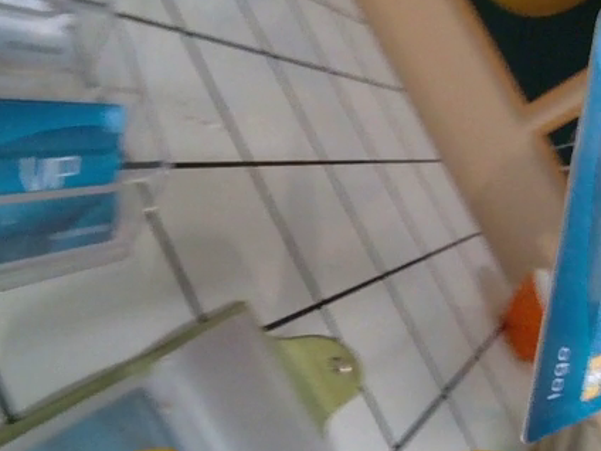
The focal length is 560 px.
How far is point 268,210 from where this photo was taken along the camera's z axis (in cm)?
35.2

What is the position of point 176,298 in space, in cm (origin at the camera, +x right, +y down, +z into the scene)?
(-5.7, 3.4, 25.8)

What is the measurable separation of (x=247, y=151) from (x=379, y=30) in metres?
0.48

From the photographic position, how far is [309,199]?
1.309 ft

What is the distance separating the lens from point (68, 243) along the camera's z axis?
21.6 centimetres

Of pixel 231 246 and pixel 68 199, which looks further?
pixel 231 246

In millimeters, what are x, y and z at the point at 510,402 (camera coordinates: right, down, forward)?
(195, 163, 502)

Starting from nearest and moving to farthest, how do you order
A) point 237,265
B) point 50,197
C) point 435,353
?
point 50,197 < point 237,265 < point 435,353

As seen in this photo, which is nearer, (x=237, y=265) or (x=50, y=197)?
(x=50, y=197)

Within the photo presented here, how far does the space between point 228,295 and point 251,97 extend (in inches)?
6.88

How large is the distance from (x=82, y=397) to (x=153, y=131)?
156 mm

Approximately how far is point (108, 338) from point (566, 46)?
0.64 m

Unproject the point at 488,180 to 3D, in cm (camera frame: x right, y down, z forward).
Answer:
(23.9, -5.6, 71.5)

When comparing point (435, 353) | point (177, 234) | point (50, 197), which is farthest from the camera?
point (435, 353)

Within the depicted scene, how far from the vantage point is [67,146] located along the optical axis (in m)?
0.20

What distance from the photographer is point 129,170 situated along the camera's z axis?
27.5 cm

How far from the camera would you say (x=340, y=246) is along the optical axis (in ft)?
1.32

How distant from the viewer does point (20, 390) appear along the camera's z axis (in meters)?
0.18

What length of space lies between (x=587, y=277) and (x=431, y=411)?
29.8 cm

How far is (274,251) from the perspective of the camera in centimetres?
33.6

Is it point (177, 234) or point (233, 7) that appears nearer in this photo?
point (177, 234)

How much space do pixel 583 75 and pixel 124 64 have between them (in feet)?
1.81

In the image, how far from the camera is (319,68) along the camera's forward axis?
534 millimetres
